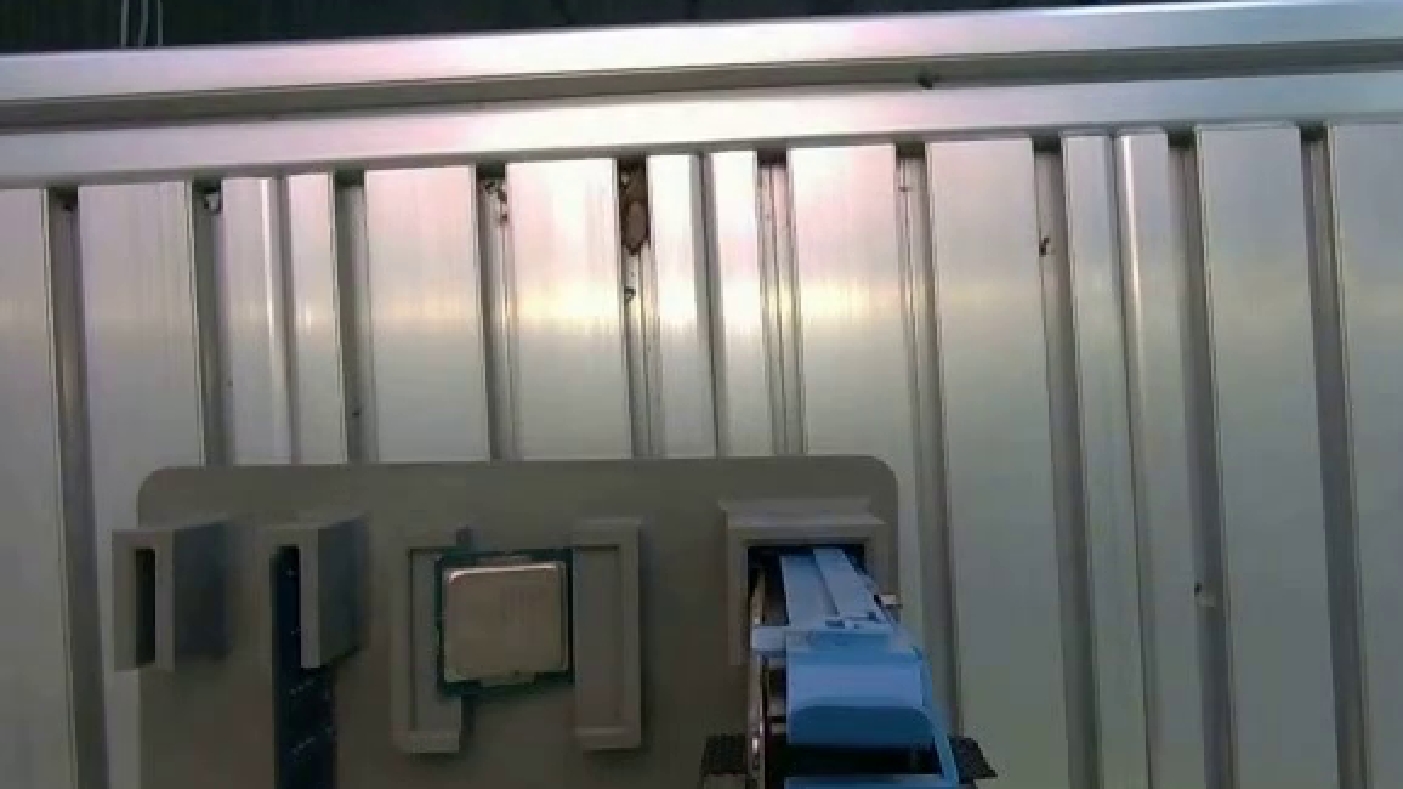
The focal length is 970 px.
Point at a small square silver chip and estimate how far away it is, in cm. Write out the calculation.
Position in the image: (503, 605)
Opposite edges: (443, 624), (567, 620)
Size in pixels = √((567 − 443)² + (624 − 620)²) = 124 px
Physical size ≈ 3.2 cm
Depth = focal length × physical size ÷ size in pixels = 970 × 3.2 ÷ 124 = 25.0 cm
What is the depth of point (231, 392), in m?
0.270
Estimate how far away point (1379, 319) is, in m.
0.281
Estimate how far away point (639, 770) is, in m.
0.261
